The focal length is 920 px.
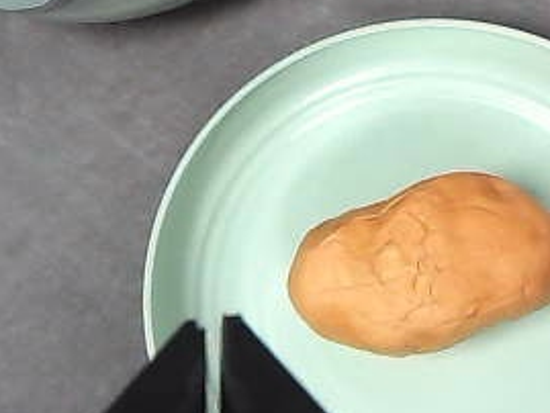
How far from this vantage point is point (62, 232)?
15.36 inches

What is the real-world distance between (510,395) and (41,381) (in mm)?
179

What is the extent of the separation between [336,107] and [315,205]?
0.131 ft

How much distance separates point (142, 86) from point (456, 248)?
168 mm

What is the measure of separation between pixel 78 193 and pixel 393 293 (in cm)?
15.5

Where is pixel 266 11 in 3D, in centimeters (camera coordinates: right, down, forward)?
(-0.3, -8.5, 39.9)

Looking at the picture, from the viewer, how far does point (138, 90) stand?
1.317ft

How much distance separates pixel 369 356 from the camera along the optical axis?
34.4cm

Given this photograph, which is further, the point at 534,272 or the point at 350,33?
the point at 350,33

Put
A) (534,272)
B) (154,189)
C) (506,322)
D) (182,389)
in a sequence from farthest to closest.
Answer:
(154,189) > (506,322) > (534,272) > (182,389)

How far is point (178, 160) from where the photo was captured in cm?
38.8

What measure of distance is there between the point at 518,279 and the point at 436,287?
25 millimetres

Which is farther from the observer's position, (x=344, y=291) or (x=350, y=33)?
(x=350, y=33)

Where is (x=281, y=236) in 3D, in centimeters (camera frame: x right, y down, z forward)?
(0.2, 1.1, 36.3)

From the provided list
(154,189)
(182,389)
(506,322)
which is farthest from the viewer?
(154,189)

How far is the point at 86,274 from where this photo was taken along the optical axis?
38.2cm

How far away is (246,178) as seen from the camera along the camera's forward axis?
366 millimetres

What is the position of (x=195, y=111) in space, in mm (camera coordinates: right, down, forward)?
(-34, -41, 393)

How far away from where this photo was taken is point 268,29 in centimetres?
39.6

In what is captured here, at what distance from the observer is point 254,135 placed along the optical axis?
0.365 meters

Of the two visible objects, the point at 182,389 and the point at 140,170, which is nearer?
the point at 182,389

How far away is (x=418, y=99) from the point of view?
363mm
